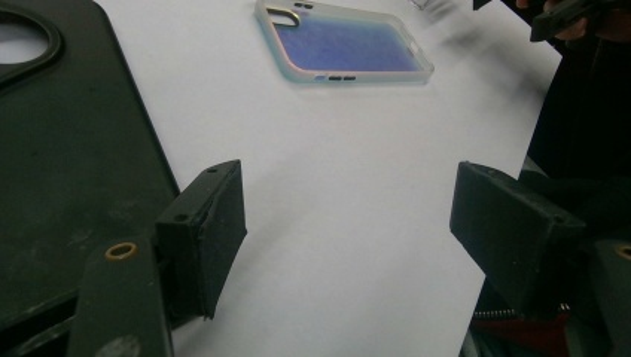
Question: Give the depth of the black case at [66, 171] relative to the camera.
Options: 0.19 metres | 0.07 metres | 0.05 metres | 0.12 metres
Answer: 0.12 metres

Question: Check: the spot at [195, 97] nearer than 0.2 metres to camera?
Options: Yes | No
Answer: Yes

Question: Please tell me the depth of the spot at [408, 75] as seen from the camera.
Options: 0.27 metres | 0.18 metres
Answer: 0.27 metres

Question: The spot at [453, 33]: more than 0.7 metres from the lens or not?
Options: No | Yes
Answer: No

